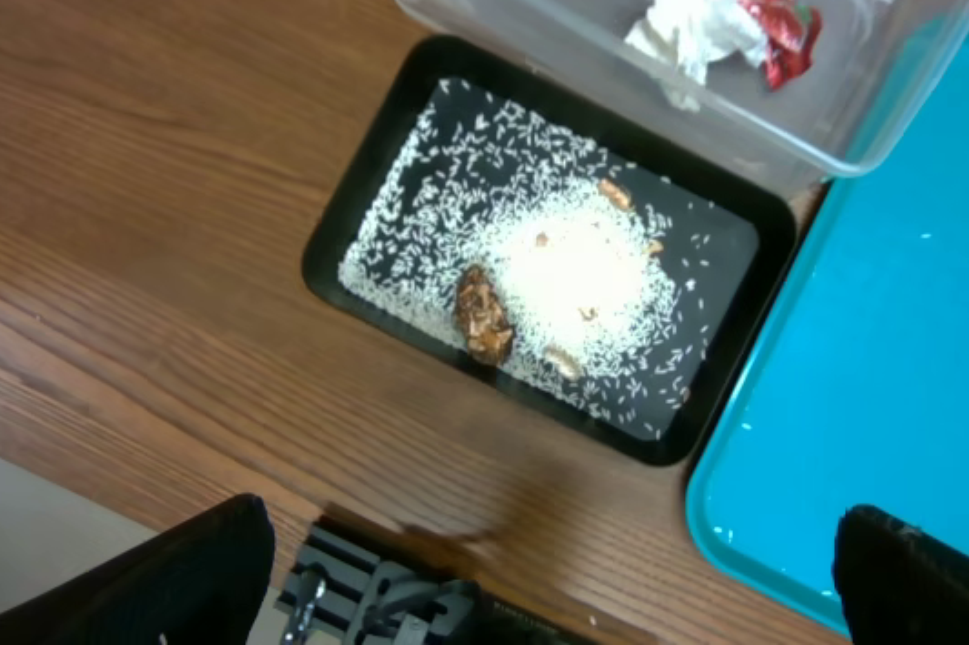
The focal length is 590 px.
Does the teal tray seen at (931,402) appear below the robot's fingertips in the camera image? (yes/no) no
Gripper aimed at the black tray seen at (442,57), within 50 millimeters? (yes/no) no
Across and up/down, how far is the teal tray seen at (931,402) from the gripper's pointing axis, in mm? right by 253, down by 152
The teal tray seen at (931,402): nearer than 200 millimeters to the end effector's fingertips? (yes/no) no
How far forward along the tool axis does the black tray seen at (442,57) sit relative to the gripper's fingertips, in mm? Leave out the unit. 351
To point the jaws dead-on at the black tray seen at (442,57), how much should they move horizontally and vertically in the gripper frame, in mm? left by 75, up by 57
